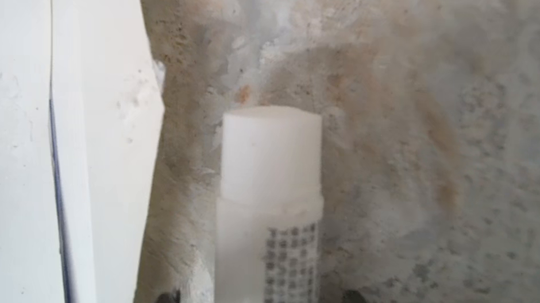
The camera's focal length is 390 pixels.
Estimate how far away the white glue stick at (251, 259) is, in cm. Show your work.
Physical size: about 2.1 cm
Edge pixels: (215, 259), (317, 261)
Size in the image = sqrt((317 - 215)^2 + (261 - 259)^2) = 102 px
Depth = focal length * physical size / size in the image = 390 * 2.1 / 102 = 8.0 cm
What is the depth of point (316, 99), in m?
0.10
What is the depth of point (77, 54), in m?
0.14
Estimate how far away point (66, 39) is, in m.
0.14
